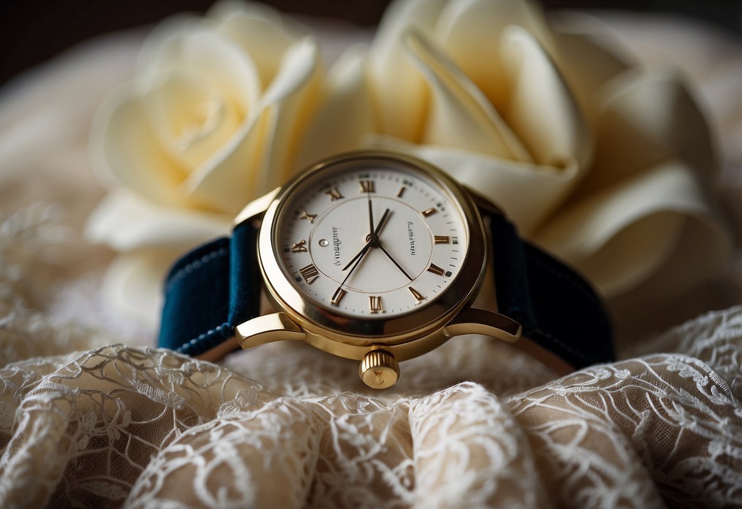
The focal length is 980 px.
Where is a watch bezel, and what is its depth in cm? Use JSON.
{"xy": [373, 327], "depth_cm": 16.0}
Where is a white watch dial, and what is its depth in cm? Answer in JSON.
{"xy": [371, 240], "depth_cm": 16.9}
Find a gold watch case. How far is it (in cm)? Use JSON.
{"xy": [373, 332], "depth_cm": 16.0}
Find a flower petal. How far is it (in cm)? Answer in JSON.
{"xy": [634, 229], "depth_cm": 19.1}
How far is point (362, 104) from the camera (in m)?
0.189
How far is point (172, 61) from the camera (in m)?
0.201
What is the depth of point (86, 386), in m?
0.153
